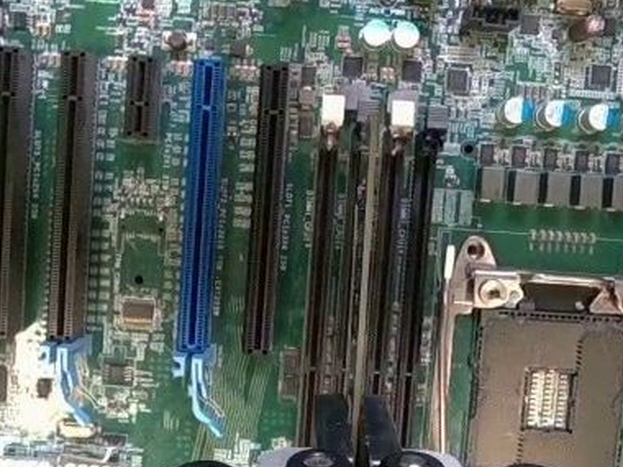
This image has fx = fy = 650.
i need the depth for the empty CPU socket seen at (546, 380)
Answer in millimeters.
210 mm
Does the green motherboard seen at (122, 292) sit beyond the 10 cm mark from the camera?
yes
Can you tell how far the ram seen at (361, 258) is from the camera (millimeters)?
205 mm
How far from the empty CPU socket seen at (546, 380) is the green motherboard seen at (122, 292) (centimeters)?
14.0 cm
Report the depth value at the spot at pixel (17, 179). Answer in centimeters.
19.6 cm
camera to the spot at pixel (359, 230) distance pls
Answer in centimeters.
20.4 cm
